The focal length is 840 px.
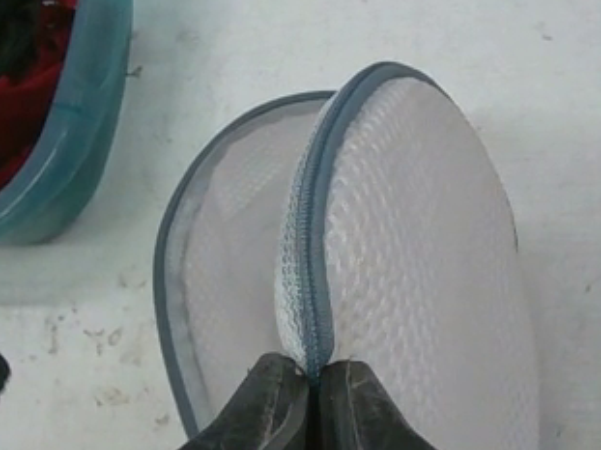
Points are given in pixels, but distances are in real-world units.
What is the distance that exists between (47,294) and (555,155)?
0.949ft

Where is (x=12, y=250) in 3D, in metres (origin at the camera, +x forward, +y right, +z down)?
(0.499, -0.169, 0.015)

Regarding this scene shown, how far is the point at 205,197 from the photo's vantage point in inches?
13.16

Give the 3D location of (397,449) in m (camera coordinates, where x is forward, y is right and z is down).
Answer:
(0.096, 0.011, 0.026)

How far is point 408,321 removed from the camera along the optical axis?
16.8cm

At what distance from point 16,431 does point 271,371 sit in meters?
0.375

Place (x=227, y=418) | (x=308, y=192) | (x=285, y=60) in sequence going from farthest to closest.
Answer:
(x=285, y=60) > (x=308, y=192) > (x=227, y=418)

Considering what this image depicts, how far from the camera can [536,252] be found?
1.326ft

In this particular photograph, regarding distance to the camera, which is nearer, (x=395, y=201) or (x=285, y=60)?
(x=395, y=201)

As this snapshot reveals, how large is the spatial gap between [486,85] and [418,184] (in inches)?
10.78

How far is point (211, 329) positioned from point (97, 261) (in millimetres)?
180

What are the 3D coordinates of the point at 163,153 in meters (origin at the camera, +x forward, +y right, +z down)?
(0.488, -0.078, -0.040)

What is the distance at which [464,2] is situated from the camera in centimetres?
45.8

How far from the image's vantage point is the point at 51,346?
0.471 meters

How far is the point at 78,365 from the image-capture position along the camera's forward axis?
0.462 m

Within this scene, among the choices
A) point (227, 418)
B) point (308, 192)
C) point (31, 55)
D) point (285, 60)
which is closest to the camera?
point (227, 418)

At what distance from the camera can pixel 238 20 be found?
500 millimetres

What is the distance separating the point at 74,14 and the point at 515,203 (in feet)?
0.848

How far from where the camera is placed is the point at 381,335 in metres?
0.158

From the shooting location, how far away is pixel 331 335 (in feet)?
0.471

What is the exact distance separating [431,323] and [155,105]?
0.353 meters

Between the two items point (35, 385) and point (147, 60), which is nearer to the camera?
point (35, 385)
